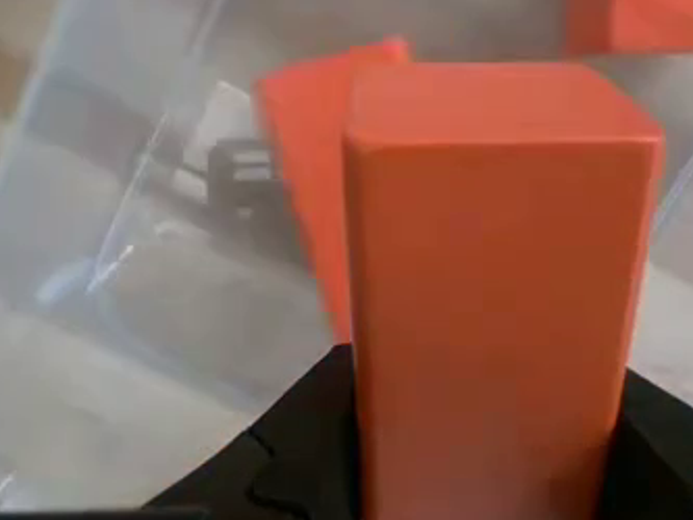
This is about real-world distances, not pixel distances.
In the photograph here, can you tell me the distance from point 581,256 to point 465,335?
0.049 ft

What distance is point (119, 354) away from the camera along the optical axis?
188 millimetres

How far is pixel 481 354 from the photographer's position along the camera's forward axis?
0.073 m

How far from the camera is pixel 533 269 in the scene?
6.8cm

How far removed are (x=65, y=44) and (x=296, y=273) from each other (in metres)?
0.078

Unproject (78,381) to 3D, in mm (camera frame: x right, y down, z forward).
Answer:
(-73, 33, 191)

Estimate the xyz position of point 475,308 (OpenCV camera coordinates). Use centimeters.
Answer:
(1.4, 0.5, 7.0)

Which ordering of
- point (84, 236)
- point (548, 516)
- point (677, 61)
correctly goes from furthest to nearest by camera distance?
point (84, 236) > point (677, 61) > point (548, 516)

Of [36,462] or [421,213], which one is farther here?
[36,462]

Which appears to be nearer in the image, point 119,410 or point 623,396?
point 623,396

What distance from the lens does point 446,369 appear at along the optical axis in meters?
0.074

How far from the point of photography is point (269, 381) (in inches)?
7.47

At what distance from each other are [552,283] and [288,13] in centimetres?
11.3

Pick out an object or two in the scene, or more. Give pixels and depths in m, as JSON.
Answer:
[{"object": "red-orange block", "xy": [492, 304], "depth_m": 0.070}]

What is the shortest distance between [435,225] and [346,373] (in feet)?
0.114

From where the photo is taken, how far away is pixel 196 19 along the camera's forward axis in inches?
6.24

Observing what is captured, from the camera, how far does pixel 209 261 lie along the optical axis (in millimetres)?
181

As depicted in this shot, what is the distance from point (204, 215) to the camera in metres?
0.178
